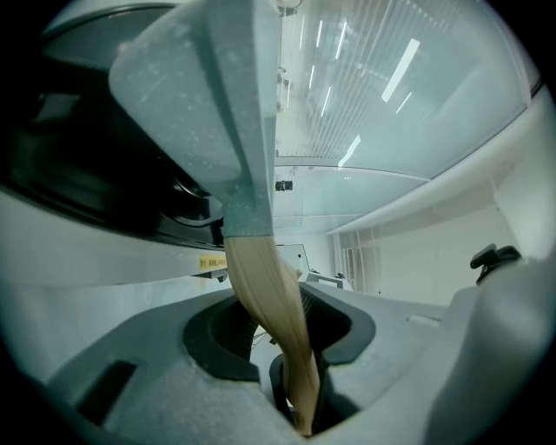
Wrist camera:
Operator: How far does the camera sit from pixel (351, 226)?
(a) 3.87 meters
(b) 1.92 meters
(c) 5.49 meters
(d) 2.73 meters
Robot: d
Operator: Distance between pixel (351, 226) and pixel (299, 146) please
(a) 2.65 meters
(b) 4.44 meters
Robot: a
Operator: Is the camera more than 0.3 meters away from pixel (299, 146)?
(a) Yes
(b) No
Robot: a
